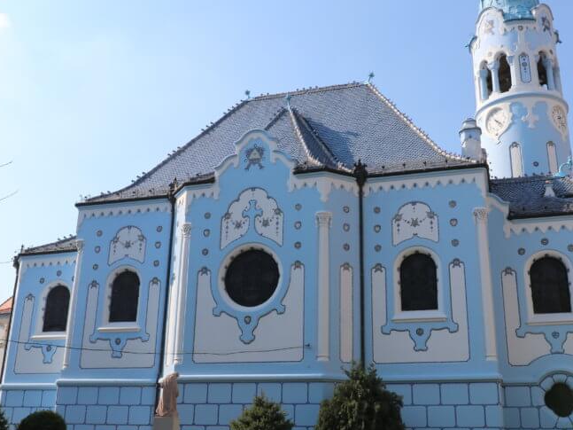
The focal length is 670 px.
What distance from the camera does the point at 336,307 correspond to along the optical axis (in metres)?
22.2

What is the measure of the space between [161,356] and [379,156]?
10.8 metres

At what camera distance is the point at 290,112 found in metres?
28.0

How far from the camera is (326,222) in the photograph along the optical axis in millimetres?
22855

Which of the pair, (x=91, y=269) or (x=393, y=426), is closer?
(x=393, y=426)

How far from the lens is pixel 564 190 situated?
25.6m

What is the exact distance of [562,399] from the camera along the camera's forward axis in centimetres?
2161

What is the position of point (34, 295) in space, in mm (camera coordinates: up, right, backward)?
(-3383, -10602, -28693)

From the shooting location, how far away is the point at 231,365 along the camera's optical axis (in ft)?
74.2

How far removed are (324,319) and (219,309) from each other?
3.87 meters

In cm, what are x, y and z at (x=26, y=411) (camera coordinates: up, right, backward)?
(-773, -1023, -2693)

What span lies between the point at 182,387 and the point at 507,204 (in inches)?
513

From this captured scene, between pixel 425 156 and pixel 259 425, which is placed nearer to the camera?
pixel 259 425

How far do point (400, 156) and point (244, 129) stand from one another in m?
7.50

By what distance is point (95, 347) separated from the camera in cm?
2506

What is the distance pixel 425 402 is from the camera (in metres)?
21.3

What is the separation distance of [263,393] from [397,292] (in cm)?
554

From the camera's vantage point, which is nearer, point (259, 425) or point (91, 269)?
point (259, 425)

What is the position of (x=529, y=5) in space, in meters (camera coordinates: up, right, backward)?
(10.21, 11.85, -32.41)

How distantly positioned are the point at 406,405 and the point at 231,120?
1478 cm

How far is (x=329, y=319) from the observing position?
21.9m
